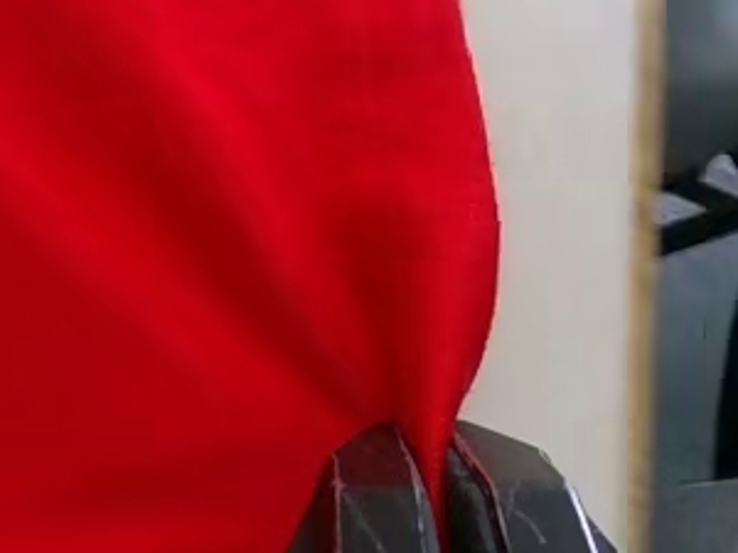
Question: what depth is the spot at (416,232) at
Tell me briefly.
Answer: Around 10.9 cm.

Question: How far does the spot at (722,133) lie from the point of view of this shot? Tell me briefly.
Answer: Roughly 40.8 cm.

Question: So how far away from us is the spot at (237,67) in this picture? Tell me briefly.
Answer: About 14.2 cm.

